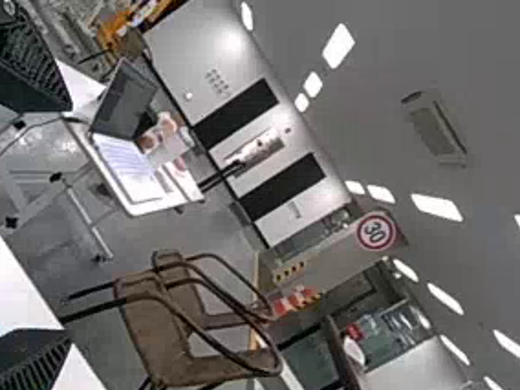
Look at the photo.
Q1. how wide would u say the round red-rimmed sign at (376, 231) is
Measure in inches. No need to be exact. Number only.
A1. 18

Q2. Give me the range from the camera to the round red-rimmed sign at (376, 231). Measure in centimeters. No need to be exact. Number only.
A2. 471

